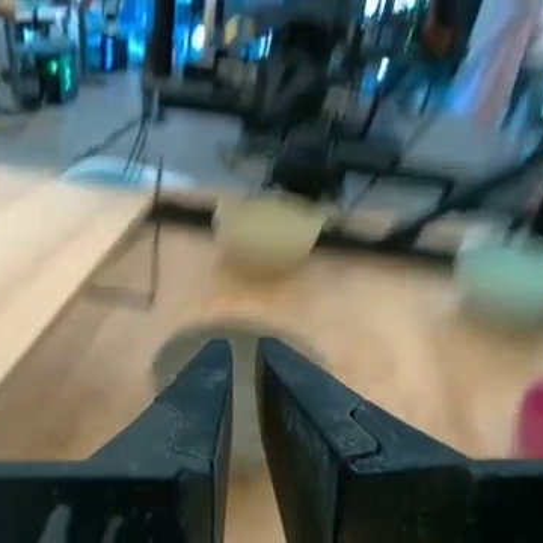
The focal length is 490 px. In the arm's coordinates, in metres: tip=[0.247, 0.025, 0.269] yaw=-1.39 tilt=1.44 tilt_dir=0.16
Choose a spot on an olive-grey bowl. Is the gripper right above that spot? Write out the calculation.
Olive-grey bowl: pixel (171, 359)
Where the gripper would land: below the image
Offset right in the image ≈ -0.018 m
Offset up in the image ≈ 0.261 m
Image right, in the arm's axes = (cos(yaw), sin(yaw)) = (cos(-1.39), sin(-1.39)) = (0.180, -0.984)
Image up, in the arm's axes = (-sin(yaw), cos(yaw)) = (0.984, 0.180)
Move = offset right × image right + offset up × image up = -0.018 × (0.180, -0.984) + 0.261 × (0.984, 0.180) = (0.254, 0.065) m
Target = tip + move = (0.247, 0.025) + (0.254, 0.065) = (0.501, 0.090) m
Length of the move = √(0.254² + 0.065²) = 0.262 m
Lined up (within 0.02 m)? 0.262 ≥ 0.02, so no
